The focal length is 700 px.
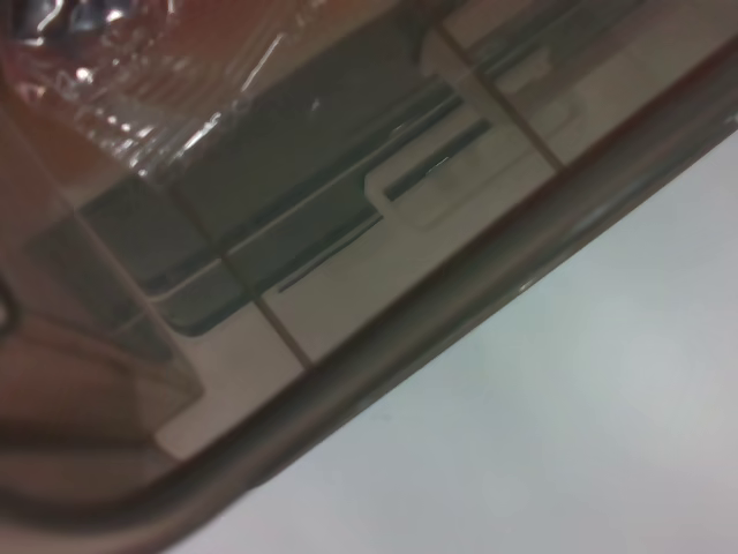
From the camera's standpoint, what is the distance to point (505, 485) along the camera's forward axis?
5.99 inches

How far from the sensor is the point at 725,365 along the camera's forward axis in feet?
0.510

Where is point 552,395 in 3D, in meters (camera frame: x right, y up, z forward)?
(0.040, -0.024, 0.154)

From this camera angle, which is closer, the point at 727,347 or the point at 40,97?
the point at 40,97

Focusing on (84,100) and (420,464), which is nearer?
(84,100)

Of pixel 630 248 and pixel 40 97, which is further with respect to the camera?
pixel 630 248

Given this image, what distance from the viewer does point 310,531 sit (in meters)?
0.151

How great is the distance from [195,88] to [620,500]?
0.120 meters

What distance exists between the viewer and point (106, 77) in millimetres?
97

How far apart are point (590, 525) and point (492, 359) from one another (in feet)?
0.134

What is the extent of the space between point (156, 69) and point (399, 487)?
98 millimetres

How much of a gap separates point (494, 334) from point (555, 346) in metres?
0.014

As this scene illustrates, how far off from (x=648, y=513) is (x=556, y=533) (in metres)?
0.020

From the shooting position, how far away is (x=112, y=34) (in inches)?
3.82

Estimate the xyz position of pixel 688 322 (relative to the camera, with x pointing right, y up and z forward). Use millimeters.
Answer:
(70, -8, 156)

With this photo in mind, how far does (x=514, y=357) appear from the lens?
15.4 centimetres

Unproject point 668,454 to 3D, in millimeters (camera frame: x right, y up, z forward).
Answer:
(65, -36, 154)

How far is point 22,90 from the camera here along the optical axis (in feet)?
0.316

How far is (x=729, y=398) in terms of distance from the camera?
0.155 metres

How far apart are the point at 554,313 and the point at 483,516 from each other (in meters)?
0.046

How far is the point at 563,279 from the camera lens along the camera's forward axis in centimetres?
15.5
